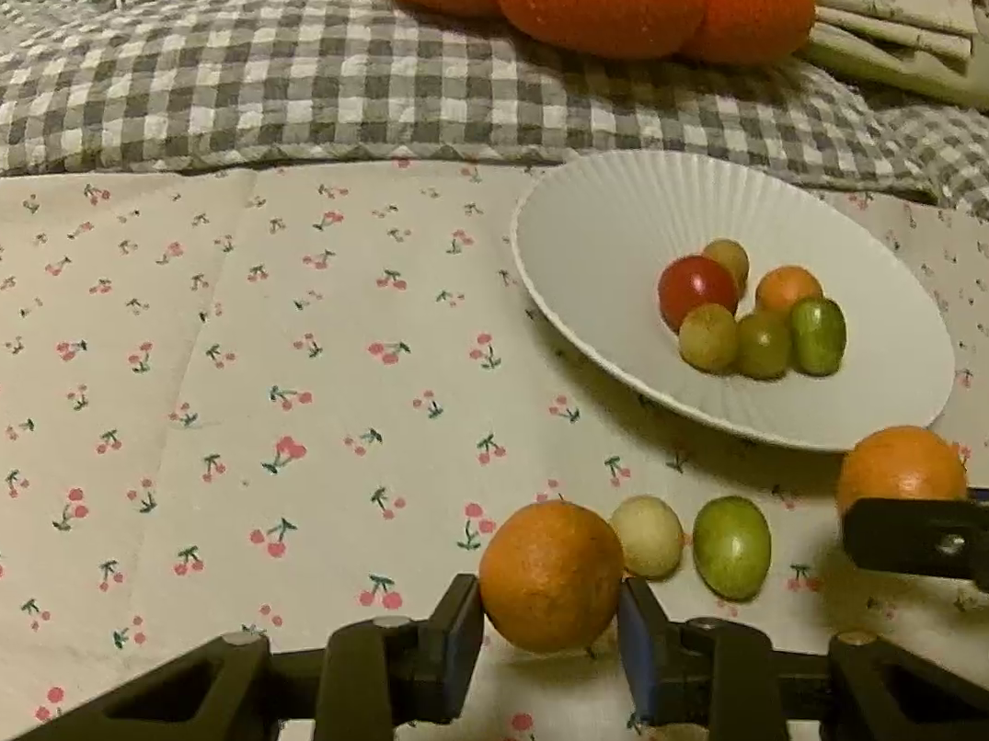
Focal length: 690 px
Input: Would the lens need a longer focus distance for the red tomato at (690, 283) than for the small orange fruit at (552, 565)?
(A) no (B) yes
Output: (B) yes
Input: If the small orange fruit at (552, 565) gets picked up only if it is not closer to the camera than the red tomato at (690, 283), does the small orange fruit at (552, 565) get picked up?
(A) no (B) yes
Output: (A) no
